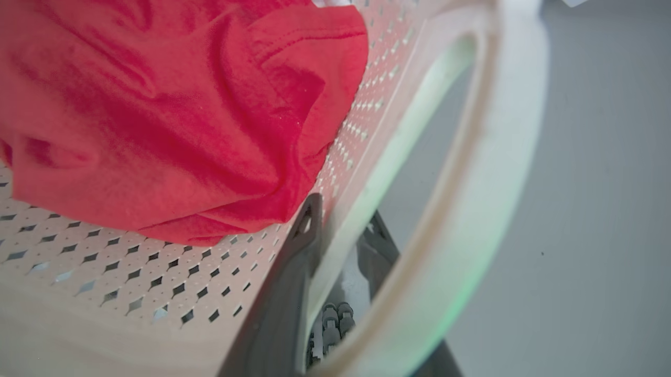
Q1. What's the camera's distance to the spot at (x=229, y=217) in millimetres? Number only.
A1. 168

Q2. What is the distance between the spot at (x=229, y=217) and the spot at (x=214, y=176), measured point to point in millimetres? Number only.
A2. 28

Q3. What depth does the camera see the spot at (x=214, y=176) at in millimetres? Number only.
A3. 161

